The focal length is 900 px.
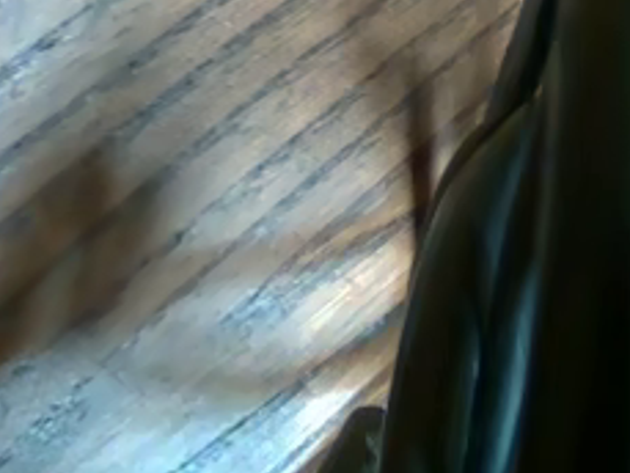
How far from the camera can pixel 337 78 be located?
116mm

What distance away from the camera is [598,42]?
5.0 cm

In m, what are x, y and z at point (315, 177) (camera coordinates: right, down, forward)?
(0.000, -0.008, 0.119)

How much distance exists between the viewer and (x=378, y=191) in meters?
0.125

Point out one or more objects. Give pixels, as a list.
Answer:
- cables (584, 196)

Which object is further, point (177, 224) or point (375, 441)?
point (177, 224)

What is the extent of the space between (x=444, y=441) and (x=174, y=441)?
50mm

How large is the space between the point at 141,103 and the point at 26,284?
2.4 cm

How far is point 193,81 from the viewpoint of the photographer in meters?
0.107

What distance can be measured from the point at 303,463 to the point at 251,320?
0.025 metres

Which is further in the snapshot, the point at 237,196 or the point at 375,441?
the point at 237,196

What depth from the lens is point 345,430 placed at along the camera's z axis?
0.089m

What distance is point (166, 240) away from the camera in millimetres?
111

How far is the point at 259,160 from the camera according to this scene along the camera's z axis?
11.4 cm

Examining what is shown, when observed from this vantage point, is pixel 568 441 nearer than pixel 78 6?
Yes

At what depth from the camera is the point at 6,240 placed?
0.334 ft

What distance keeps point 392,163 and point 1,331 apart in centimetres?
5.3

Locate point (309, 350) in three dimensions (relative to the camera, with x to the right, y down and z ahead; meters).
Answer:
(0.000, 0.015, 0.126)
